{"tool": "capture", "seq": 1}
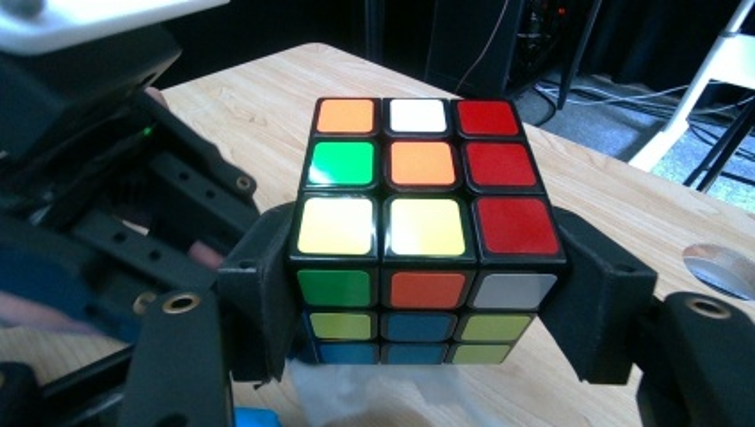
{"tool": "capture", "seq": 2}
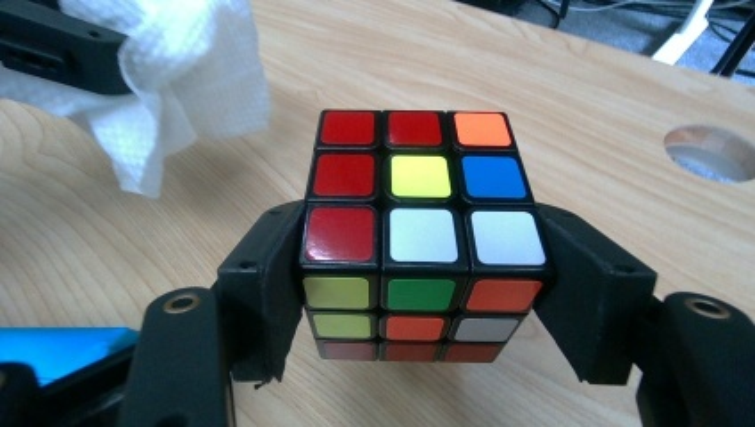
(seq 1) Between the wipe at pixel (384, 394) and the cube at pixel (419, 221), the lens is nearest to the cube.
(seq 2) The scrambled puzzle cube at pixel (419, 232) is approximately 4.7 centimeters in width.
